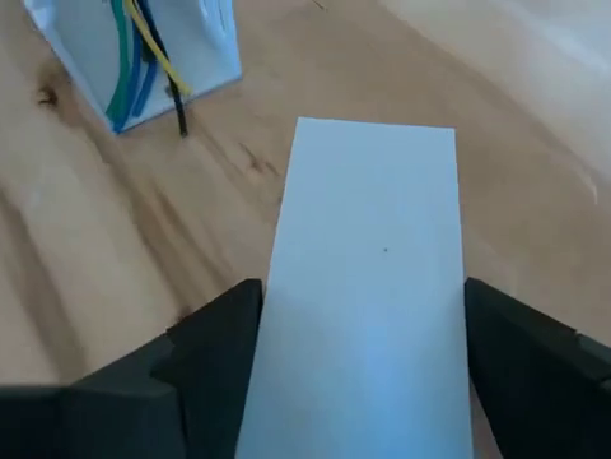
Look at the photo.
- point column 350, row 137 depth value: 11.5 cm
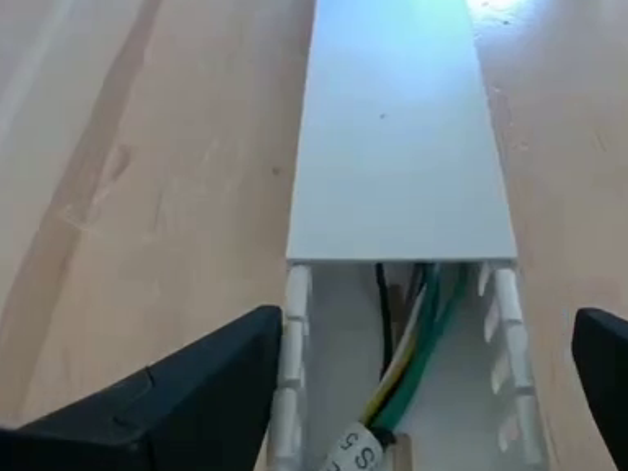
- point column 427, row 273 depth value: 15.0 cm
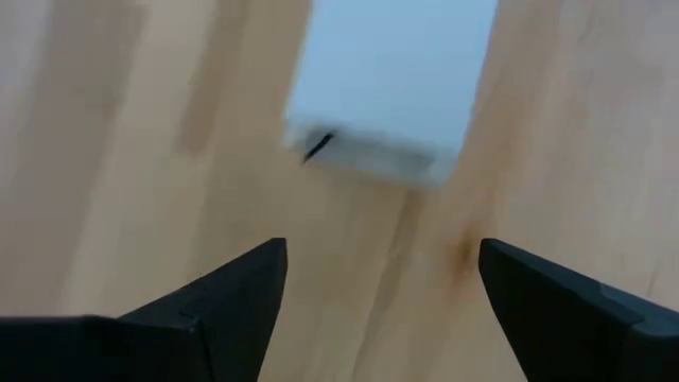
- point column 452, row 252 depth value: 14.6 cm
